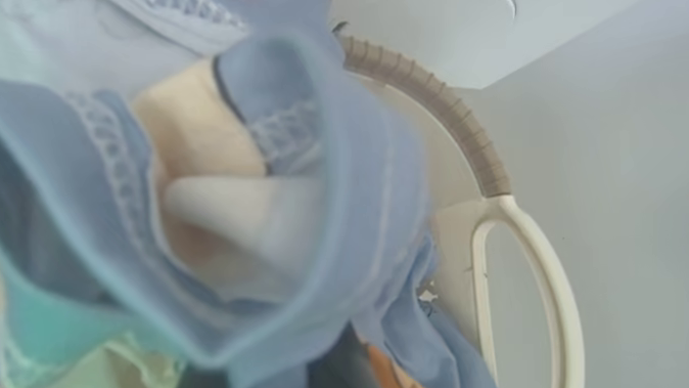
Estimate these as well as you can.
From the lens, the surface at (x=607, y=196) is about 17 inches away.
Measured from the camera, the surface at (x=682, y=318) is 17 inches away.
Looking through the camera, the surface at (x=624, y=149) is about 18 inches away.
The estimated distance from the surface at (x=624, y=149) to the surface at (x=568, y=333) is 12 inches.
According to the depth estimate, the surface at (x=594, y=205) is 17 inches from the camera.
